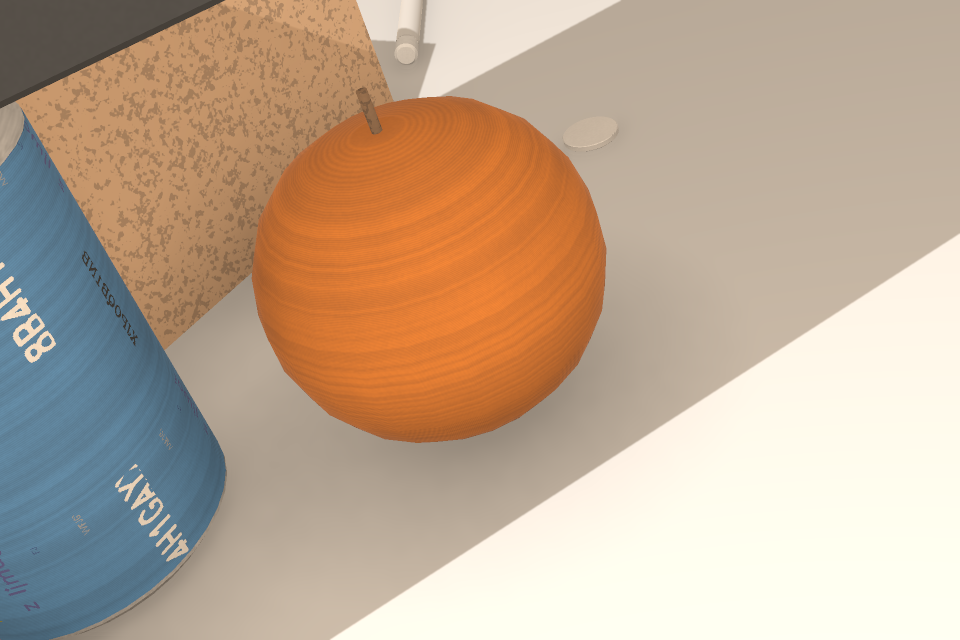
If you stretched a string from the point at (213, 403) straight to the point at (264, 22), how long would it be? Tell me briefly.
My estimate is 12.1cm.
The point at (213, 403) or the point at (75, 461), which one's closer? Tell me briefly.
The point at (75, 461) is the nearer one.
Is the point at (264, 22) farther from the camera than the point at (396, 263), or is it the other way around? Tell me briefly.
The more distant is the point at (264, 22).
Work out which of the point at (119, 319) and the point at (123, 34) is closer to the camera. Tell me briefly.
The point at (123, 34) is closer.
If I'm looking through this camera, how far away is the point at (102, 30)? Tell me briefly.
It's about 12.8cm away.
